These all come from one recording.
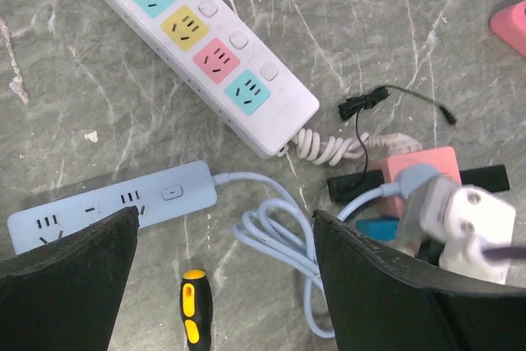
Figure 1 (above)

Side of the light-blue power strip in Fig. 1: left.
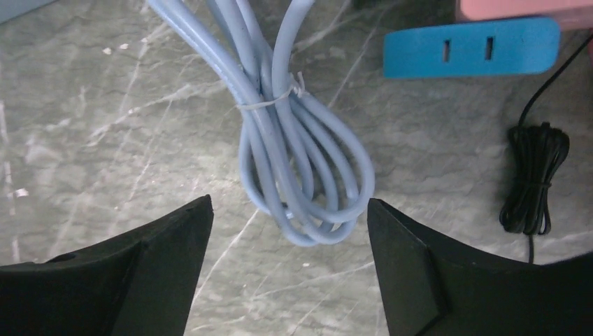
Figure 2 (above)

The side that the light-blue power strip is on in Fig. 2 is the right.
